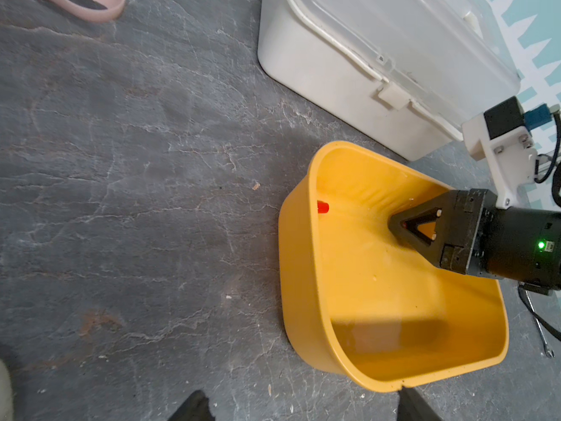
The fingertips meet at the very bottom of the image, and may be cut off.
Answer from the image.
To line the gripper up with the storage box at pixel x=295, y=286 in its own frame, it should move 2 millimetres left and 21 millimetres down.
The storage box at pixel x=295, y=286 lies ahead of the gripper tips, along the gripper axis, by 97 millimetres.
